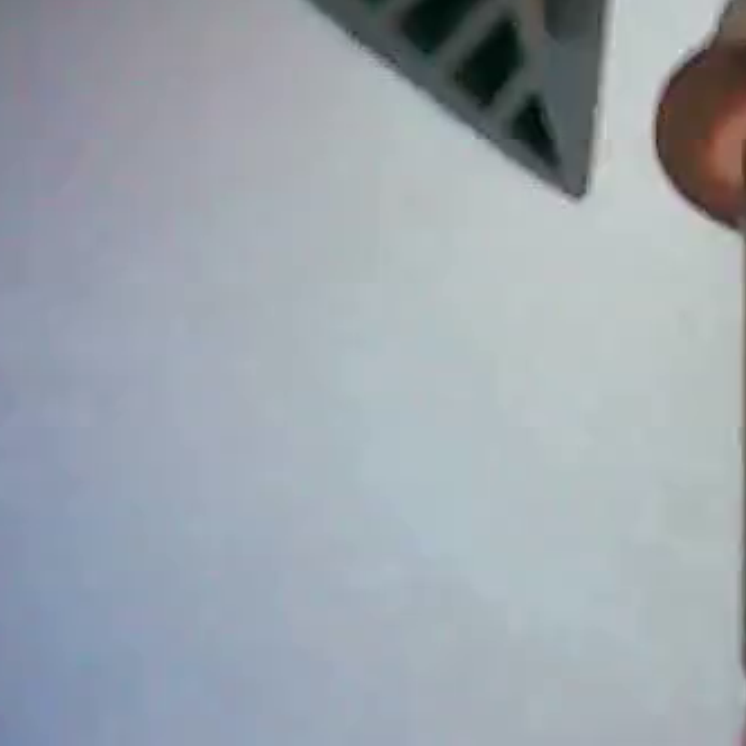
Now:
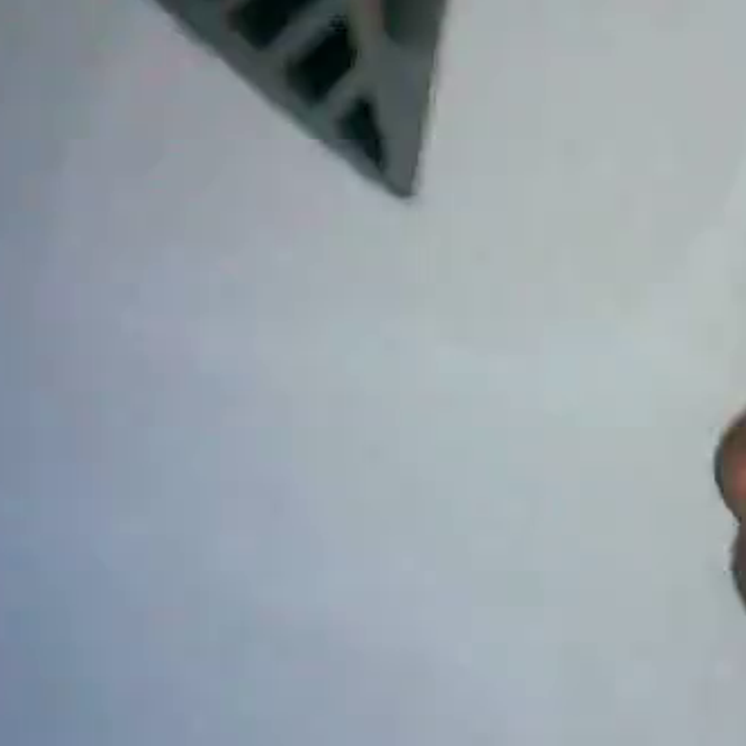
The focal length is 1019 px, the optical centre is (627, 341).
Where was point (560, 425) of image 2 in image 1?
[172, 457]
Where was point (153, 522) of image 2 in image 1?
out of view
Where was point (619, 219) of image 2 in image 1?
[270, 277]
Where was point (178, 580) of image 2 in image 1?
out of view
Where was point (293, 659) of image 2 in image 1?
out of view
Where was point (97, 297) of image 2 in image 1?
out of view
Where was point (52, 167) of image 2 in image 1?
out of view
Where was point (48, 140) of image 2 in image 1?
out of view
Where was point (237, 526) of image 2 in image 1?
out of view
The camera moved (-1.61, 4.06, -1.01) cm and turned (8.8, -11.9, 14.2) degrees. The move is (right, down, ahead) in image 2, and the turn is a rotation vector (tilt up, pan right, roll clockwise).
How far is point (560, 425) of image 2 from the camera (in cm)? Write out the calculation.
Same point in image 1: (172, 457)
Lens distortion: small
With the camera's turn undone = (172, 457) rotated by (-8.8, 11.9, -14.2) degrees = (453, 687)
Disparity in y = 687 - 425 = 262 px
Pixels from centre = 687 - 341 = 346 px
Depth = (focal length * move down - pixels from centre * move ahead) / disparity = (1019 * 4.06 - 346 * (-1.01)) / 262 = (4137.14 - (-349.46)) / 262 = 4486.6 / 262 = 17.1 cm
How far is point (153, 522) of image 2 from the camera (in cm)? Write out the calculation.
Same point in image 1: out of view, so can't triangulate
Estimated depth ~ 16.5 cm
